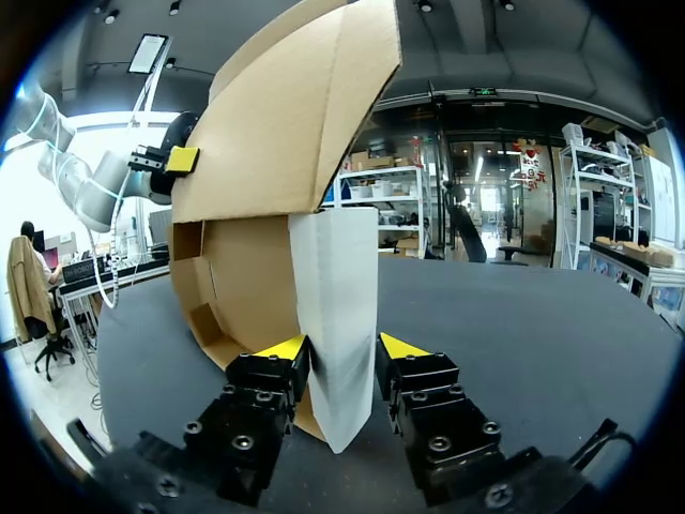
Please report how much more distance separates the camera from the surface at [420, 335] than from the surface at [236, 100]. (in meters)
0.11 m
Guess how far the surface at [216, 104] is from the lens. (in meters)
0.14 m
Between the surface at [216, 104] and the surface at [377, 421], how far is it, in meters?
0.28 m
